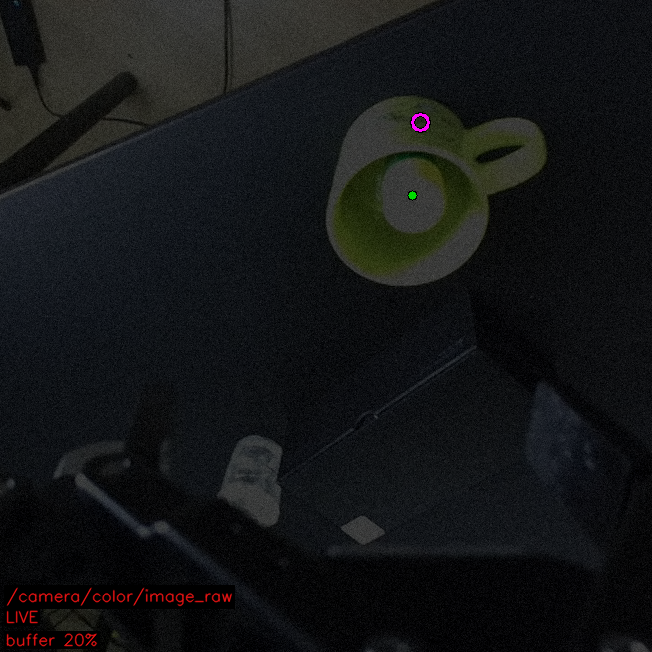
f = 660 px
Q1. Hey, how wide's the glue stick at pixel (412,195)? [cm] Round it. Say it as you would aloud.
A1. three centimetres

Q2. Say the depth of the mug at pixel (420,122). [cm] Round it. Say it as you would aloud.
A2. thirty-seven centimetres

